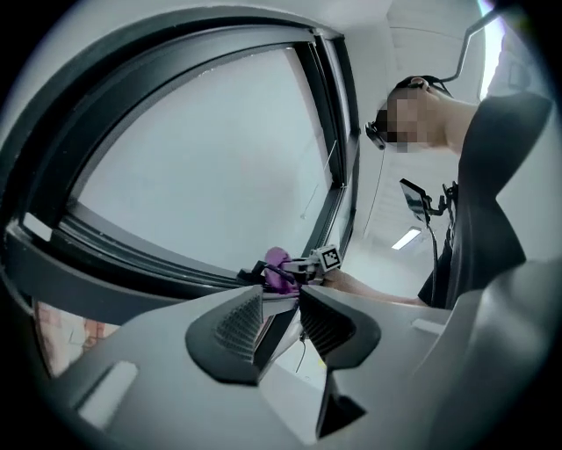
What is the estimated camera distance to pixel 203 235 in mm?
258

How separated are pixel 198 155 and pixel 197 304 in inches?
9.56

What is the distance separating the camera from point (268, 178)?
1.217ft

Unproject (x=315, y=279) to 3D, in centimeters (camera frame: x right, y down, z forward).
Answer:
(10.7, 17.1, 38.9)

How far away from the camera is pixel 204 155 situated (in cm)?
21.2

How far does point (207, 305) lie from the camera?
0.071 meters

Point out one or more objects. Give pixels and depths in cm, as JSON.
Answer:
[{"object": "cloth", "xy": [274, 256], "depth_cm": 43.2}]

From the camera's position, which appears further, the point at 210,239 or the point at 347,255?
the point at 347,255

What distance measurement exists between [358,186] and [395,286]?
3099mm

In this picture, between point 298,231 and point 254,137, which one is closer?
point 254,137

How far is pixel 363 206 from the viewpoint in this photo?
7.325 feet

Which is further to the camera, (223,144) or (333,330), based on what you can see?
(223,144)

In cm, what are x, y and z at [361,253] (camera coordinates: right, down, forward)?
(229.2, 84.0, 342.1)

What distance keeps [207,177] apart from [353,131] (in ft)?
4.877

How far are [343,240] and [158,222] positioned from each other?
2.790 m

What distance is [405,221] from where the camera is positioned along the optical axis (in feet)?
6.843

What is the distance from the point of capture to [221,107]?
0.653ft

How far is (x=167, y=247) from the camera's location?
0.199 metres
